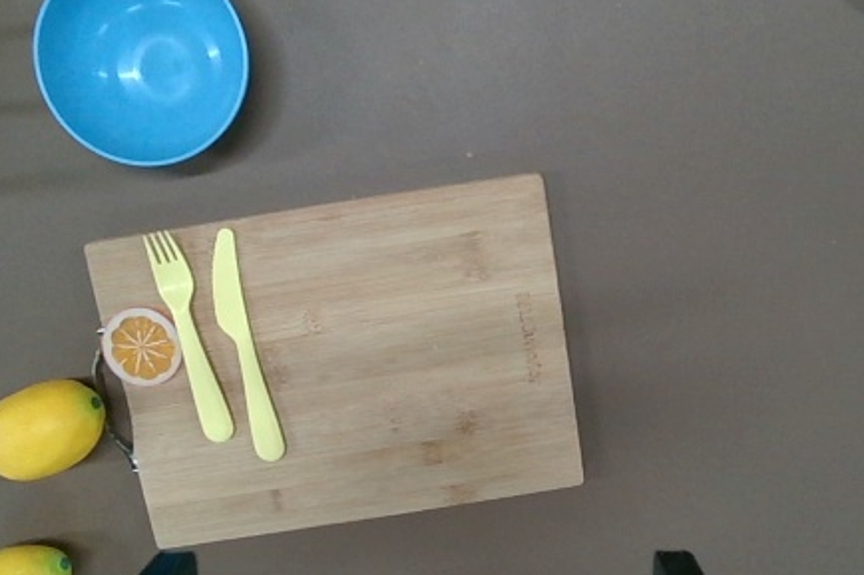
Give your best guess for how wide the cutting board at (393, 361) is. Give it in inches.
~9.4 inches

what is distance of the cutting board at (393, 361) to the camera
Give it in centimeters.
~56.3 centimeters

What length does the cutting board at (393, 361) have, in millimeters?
~338 millimeters

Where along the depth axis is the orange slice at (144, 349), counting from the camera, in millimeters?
~552 millimeters

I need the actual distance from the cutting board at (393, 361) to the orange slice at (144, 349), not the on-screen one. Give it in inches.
~7.0 inches

